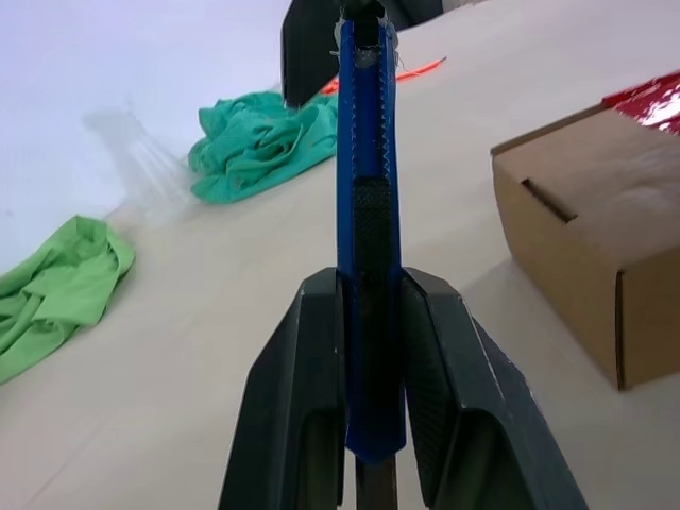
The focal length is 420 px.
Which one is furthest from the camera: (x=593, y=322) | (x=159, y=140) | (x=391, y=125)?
(x=159, y=140)

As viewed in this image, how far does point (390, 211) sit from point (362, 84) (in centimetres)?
3.6

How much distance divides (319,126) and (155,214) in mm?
276

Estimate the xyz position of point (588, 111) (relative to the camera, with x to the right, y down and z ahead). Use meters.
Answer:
(0.120, -0.070, 0.199)

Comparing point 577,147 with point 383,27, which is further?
point 577,147

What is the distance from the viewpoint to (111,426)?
9.94 inches

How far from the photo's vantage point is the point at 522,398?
6.1cm

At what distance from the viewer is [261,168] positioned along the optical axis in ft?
1.55

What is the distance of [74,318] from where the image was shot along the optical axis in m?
0.39

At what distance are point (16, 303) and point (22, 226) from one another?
0.590 ft

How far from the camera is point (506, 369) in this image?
0.211 ft

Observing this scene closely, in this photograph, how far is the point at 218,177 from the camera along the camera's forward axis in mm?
492

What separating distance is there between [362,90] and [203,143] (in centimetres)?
52.1

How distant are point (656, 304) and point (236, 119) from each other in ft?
1.53

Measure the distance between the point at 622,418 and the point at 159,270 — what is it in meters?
0.40

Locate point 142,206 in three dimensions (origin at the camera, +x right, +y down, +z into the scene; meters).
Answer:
(-0.281, -0.071, 0.596)

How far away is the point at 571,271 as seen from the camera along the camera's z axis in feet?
0.51

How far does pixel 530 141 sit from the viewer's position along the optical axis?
0.20m

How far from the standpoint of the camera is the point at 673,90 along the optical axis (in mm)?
180

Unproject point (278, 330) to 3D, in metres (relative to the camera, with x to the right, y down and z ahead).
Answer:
(-0.011, 0.013, 0.074)

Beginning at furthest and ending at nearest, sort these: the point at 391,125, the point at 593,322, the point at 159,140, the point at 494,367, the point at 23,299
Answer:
the point at 159,140 > the point at 23,299 > the point at 593,322 > the point at 391,125 > the point at 494,367

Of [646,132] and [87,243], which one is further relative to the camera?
[87,243]

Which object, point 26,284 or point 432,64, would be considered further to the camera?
point 432,64
